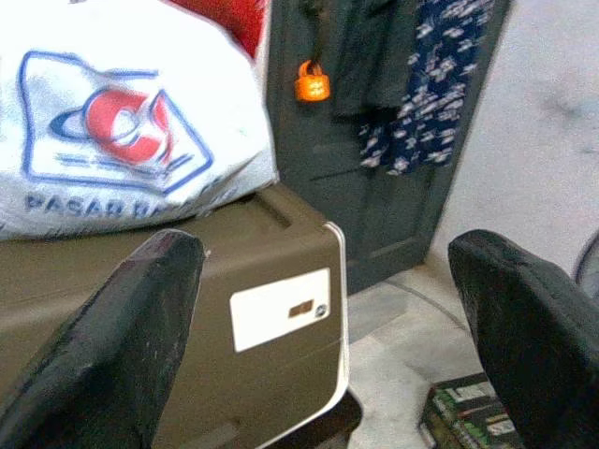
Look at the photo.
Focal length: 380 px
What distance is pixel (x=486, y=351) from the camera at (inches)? 3.4
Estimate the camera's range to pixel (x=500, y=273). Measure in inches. 3.1
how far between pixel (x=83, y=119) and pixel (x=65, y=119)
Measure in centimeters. 1.3
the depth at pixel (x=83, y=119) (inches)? 11.0
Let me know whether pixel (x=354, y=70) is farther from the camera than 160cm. no
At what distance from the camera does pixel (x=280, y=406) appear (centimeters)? 33.8
